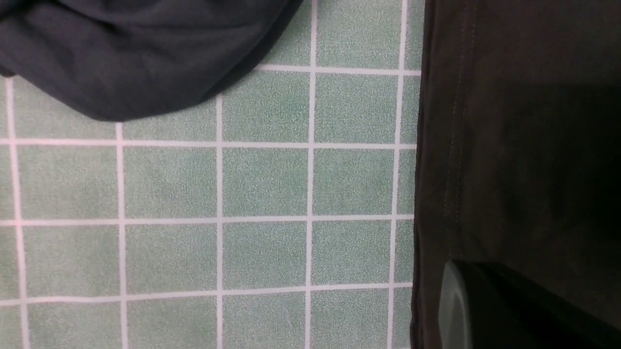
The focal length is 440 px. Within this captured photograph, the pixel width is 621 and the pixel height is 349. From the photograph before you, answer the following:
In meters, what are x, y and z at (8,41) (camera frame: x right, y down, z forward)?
(-0.126, -0.058, 0.182)

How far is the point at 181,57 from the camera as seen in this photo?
0.192 m

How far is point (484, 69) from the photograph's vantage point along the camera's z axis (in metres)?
0.233

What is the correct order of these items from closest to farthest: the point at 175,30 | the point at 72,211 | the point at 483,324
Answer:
the point at 483,324
the point at 175,30
the point at 72,211

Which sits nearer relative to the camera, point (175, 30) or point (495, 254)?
point (175, 30)

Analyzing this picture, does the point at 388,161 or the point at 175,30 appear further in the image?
the point at 388,161

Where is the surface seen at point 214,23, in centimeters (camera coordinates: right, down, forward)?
(-4.1, -6.5, 18.3)

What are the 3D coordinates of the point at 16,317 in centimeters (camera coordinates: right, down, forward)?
(-15.0, 6.9, 22.1)

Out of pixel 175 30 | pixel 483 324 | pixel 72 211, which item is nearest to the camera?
pixel 483 324

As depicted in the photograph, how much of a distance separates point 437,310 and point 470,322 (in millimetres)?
169

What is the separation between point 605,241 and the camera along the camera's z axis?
0.790 feet

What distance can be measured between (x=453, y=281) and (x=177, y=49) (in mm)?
149

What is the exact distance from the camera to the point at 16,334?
22.2 centimetres

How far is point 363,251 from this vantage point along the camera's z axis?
0.244 metres

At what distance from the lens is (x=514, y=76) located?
0.234 m

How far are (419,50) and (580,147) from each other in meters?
0.101

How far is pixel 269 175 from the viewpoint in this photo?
0.232m

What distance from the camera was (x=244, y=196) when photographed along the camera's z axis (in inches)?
9.09

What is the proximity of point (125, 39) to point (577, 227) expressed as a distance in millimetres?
247

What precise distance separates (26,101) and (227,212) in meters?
0.109

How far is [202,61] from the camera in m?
0.194

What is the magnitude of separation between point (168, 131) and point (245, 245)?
0.071 m
